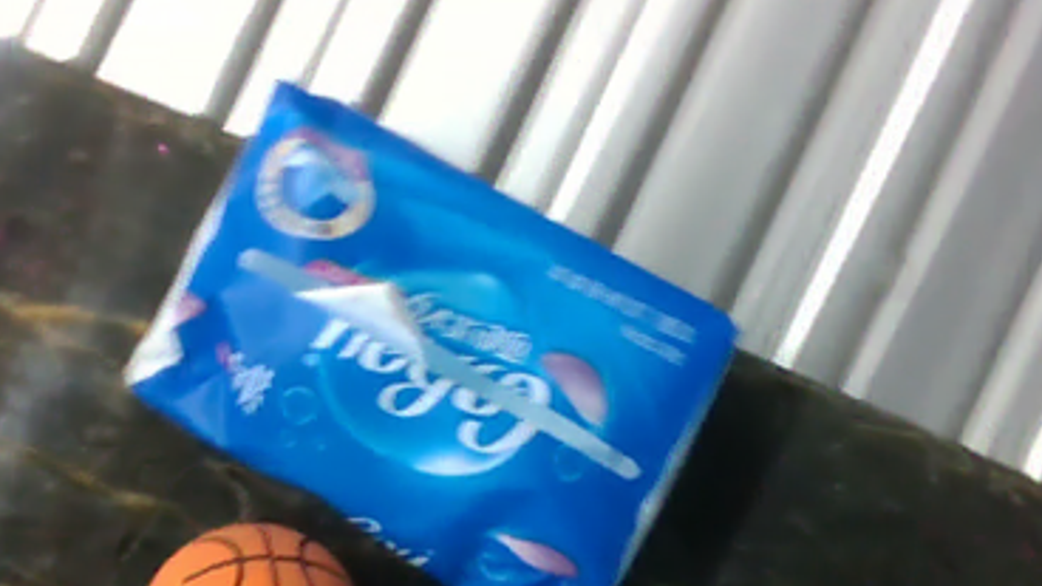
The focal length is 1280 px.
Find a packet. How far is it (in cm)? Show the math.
Pixel: (406, 346)
Endpoints: (197, 237), (664, 492)
Span in pixels = √((664 - 197)² + (492 - 237)²) = 532 px
Physical span ≈ 13.9 cm
Depth = focal length · physical span / span in pixels = 1280 · 13.9 / 532 = 33.4 cm
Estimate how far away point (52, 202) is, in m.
0.38
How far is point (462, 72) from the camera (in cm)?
38.3
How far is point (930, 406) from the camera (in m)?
0.38
